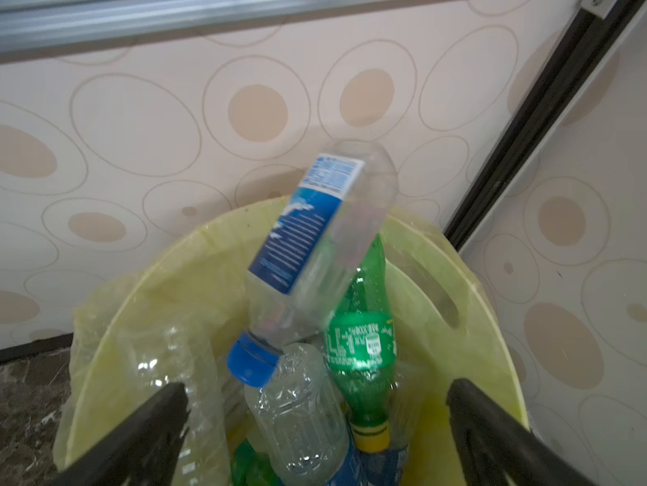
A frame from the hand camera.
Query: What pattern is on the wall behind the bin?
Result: The wall has a pattern of outlined ovals and circles, some with beige centres.
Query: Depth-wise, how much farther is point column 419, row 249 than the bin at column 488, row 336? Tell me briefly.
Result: 4.0 cm.
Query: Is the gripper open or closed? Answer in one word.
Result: Open
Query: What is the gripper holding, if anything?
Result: Nothing
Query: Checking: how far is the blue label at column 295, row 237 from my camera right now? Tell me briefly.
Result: That's 17.2 cm.
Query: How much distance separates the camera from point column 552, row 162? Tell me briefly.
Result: It's roughly 33.8 cm from the lens.
